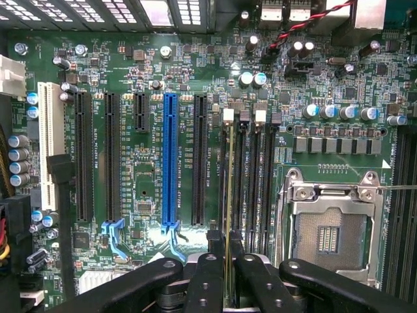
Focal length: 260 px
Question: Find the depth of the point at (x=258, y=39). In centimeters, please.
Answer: 17.7 centimeters

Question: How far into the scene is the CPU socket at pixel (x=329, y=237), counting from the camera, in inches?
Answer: 7.4 inches

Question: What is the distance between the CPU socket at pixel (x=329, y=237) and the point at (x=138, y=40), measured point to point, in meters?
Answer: 0.197 meters

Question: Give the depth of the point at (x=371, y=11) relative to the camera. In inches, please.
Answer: 5.8 inches

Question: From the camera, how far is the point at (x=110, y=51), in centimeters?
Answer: 17.9 centimeters

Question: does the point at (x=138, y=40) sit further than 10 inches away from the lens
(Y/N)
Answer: N

